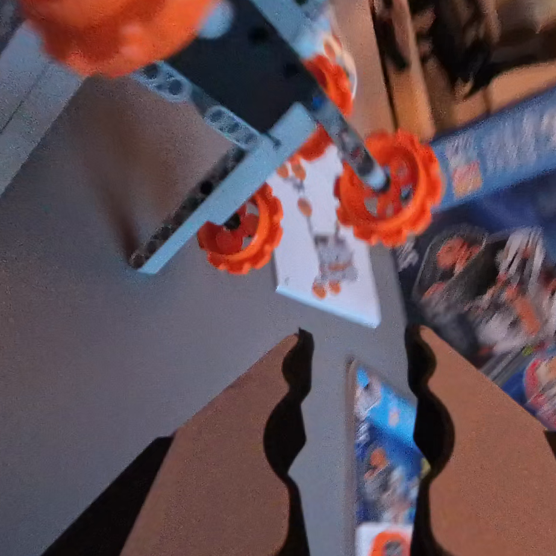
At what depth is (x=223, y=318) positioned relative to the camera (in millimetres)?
235

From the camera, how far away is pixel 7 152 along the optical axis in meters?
0.147

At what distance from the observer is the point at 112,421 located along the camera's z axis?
0.173 metres

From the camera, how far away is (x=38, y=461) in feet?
0.494

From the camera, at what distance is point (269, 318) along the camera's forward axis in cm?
26.2

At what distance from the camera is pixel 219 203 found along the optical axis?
194mm

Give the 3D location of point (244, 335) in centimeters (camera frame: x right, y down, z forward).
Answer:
(-1.4, 3.1, 24.2)

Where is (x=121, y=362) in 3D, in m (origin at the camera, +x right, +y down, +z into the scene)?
(-0.054, 0.033, 0.185)

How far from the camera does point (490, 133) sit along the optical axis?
0.404 meters

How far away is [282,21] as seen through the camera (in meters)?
0.150

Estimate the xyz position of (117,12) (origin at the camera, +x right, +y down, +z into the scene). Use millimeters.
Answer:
(-21, -36, 84)

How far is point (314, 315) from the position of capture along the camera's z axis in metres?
0.300
